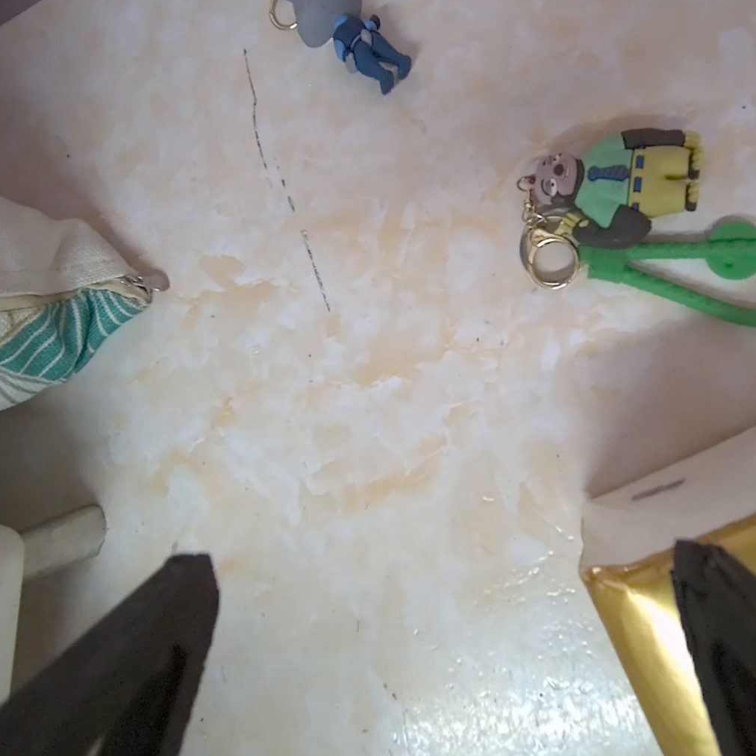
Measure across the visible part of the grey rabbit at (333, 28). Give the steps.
True span: about 3.1 cm
Edges: (310, 46), (361, 7)
Span in the image = sqrt((361 - 310)^2 + (46 - 7)^2) = 64 px
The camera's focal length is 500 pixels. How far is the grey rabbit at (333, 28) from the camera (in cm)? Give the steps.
Depth = focal length * true span / span in the image = 500 * 3.1 / 64 = 24.2 cm
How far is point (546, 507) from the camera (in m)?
0.222
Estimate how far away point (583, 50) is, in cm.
23.1
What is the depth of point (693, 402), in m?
0.209
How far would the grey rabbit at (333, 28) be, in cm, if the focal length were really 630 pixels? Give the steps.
Depth = focal length * true span / span in the image = 630 * 3.1 / 64 = 30.5 cm
